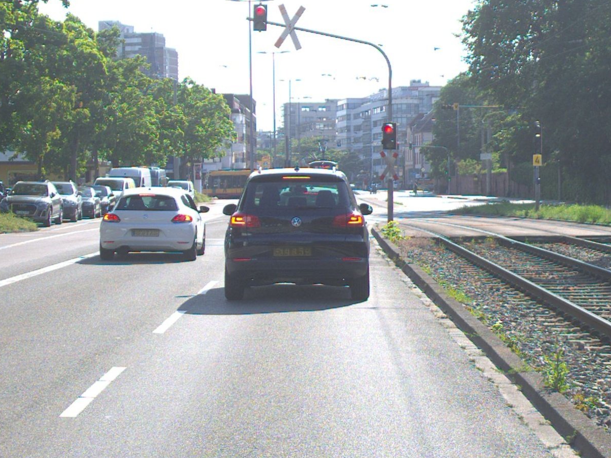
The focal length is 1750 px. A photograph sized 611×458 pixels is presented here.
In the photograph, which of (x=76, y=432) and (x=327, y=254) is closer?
(x=76, y=432)

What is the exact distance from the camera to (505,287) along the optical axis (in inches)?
960

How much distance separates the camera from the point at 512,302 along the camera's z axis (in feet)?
70.8

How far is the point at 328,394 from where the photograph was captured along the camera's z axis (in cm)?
1202

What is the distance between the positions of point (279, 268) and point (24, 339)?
17.2ft

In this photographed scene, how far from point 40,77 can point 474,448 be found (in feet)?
190

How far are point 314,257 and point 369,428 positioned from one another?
10.3 meters

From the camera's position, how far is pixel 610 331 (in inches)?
666

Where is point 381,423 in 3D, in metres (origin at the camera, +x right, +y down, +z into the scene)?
(0.46, 1.17, 10.58)

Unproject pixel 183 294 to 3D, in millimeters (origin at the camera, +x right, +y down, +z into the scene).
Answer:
(-1567, 835, 22454)

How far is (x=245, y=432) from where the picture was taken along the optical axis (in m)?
10.1

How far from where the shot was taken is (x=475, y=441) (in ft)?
32.6

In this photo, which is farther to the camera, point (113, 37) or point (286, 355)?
point (113, 37)

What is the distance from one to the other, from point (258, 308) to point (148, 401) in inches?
332

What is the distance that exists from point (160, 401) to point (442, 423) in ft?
6.92

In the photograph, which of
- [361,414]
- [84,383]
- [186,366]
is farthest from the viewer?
[186,366]

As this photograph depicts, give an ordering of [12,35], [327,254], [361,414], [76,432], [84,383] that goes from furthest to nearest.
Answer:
[12,35] → [327,254] → [84,383] → [361,414] → [76,432]

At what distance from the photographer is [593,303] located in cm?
2146

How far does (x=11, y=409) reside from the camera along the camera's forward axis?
11.2 metres

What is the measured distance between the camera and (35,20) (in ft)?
224

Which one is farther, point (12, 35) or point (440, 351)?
point (12, 35)

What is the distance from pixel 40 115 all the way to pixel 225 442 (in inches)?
2385

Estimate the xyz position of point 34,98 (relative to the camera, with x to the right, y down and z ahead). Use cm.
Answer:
(-1065, -512, 6880)
